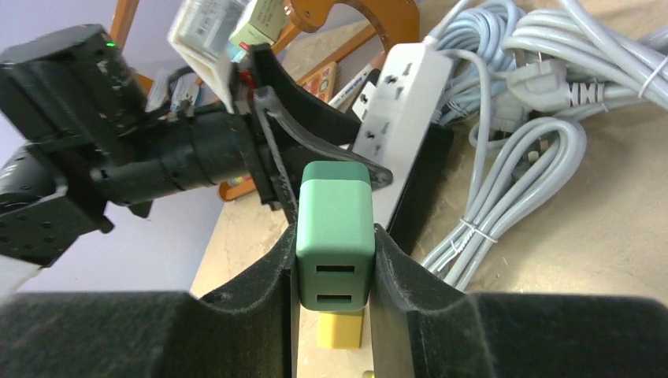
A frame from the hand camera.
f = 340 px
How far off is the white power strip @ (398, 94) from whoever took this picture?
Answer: 27.7 cm or so.
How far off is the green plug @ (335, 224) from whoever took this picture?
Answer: 11.4 cm or so.
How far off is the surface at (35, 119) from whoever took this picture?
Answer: 19.9 cm or so.
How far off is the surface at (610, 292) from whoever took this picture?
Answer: 20.6 cm or so.
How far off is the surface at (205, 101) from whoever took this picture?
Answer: 57.2 cm or so.
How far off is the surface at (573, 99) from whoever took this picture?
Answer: 20.8 cm or so.
